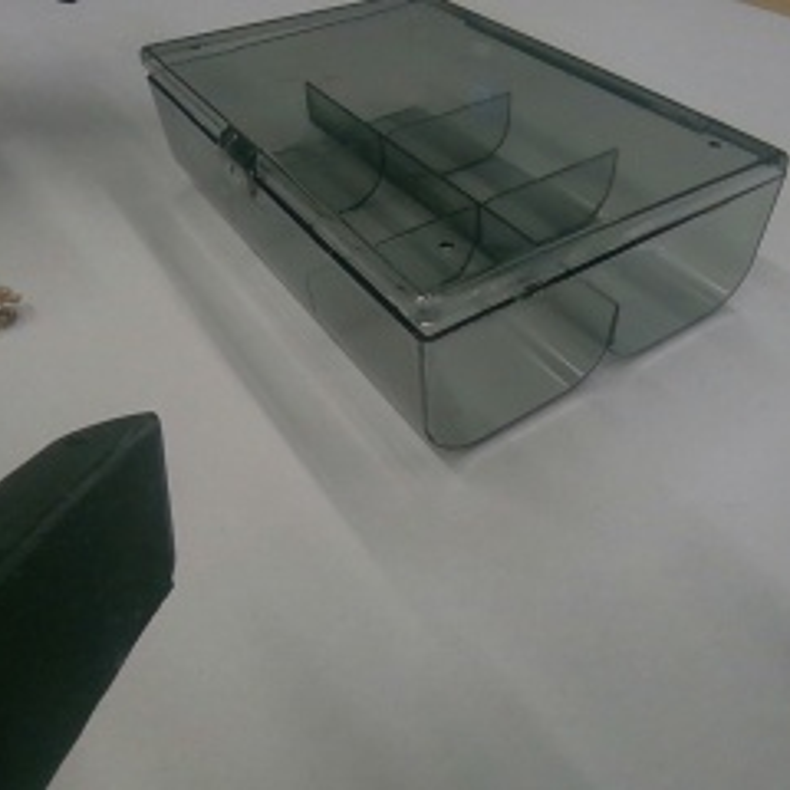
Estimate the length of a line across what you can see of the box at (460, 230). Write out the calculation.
Physical size ≈ 19.3 cm
Edges: (153, 92), (678, 329)
Size in the image = √((678 - 153)² + (329 - 92)²) = 576 px
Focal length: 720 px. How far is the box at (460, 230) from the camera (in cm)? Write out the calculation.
Distance = focal length · physical size / size in the image = 720 · 19.3 / 576 = 24.1 cm
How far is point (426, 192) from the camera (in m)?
0.250
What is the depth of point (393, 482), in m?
0.182
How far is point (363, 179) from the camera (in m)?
0.277
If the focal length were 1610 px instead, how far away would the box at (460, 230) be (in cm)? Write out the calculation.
Distance = focal length · physical size / size in the image = 1610 · 19.3 / 576 = 53.9 cm
